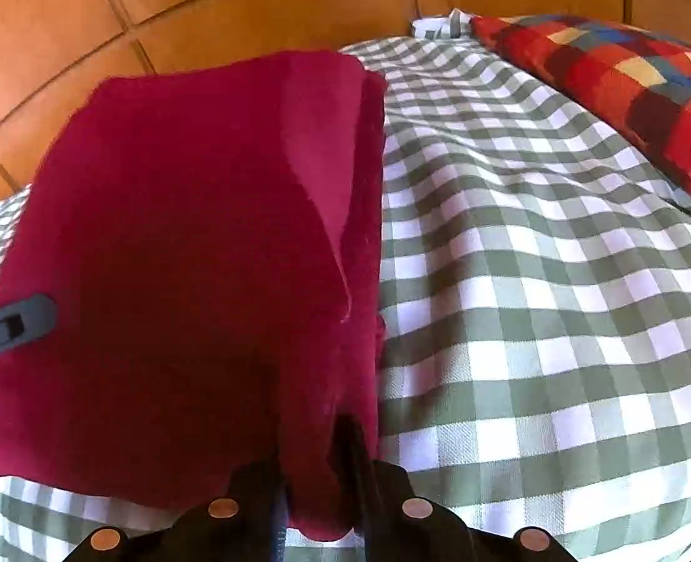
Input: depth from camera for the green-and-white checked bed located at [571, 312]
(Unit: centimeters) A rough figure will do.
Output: 14 cm
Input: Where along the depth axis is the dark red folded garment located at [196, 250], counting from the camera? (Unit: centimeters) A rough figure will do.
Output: 15 cm
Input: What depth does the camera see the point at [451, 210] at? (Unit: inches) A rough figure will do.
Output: 7 in
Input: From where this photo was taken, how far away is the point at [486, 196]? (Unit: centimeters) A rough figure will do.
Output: 19 cm
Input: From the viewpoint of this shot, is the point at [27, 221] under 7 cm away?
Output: Nope
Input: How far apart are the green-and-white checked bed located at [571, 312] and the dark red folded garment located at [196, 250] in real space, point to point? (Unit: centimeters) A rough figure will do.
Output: 16 cm
